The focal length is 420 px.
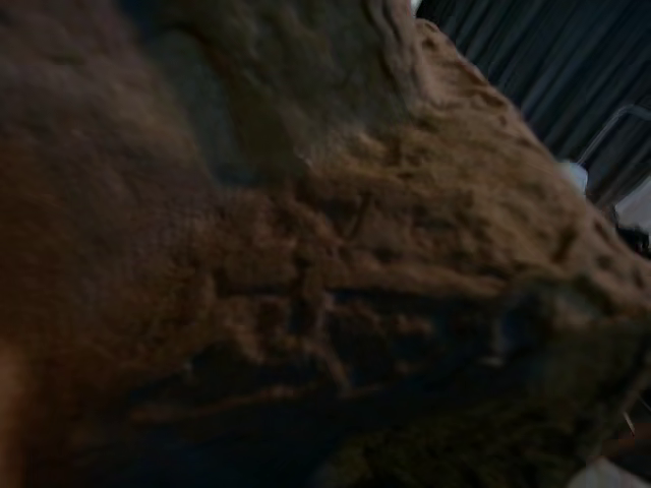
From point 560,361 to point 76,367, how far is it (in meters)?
0.079

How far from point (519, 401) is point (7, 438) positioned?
82 mm

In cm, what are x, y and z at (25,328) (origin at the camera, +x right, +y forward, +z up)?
(-4.7, 6.3, -1.3)

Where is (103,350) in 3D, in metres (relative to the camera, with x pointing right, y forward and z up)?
(-0.036, 0.065, -0.017)

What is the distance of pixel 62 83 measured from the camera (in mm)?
64

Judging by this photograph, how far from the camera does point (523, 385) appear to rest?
7.1 centimetres

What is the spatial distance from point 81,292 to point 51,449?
0.024 metres

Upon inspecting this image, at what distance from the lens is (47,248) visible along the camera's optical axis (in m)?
0.064

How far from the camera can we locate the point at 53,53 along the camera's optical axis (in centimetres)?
6.4

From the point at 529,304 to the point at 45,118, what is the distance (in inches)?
3.22

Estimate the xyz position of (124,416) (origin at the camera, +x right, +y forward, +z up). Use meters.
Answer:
(-0.032, 0.064, -0.027)

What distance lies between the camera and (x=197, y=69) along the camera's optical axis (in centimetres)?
7.4

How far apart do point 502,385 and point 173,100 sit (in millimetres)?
74

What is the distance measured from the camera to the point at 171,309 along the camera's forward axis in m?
0.069

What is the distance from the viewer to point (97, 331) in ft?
0.216

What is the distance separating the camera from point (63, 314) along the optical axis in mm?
65

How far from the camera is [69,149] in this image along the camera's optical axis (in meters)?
0.064

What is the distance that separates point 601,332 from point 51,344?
9.0cm
